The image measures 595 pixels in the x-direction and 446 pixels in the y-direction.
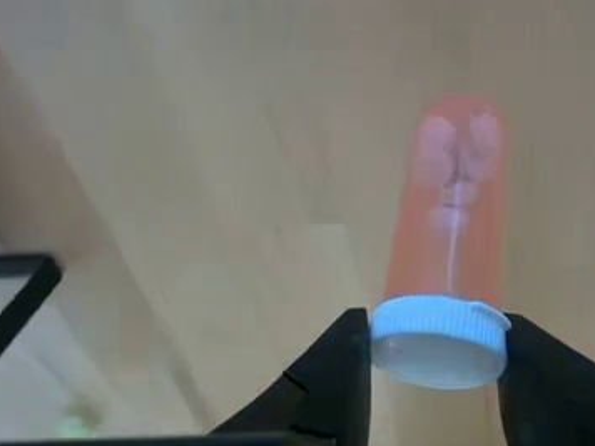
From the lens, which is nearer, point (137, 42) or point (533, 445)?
point (533, 445)

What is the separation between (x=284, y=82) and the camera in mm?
174

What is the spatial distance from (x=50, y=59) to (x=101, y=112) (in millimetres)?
21

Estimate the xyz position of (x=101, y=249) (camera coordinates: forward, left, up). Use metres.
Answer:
(0.252, 0.083, -0.012)

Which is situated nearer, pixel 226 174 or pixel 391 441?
pixel 226 174

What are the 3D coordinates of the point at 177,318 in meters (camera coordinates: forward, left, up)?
(0.275, 0.056, -0.047)

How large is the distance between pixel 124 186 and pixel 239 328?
8.9 centimetres

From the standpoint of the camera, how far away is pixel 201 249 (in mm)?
236

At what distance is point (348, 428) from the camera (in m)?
0.064

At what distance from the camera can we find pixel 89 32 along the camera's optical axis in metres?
0.181

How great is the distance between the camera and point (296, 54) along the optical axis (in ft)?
0.548

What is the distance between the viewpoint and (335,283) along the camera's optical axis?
0.232m

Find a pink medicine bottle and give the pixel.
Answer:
(443, 209)

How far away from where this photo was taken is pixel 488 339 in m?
0.088

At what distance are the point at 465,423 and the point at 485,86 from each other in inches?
7.61

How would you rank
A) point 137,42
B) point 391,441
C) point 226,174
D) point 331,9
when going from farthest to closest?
point 391,441, point 226,174, point 137,42, point 331,9

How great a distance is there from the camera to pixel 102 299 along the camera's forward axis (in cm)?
27.7

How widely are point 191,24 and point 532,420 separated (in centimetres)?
14.5
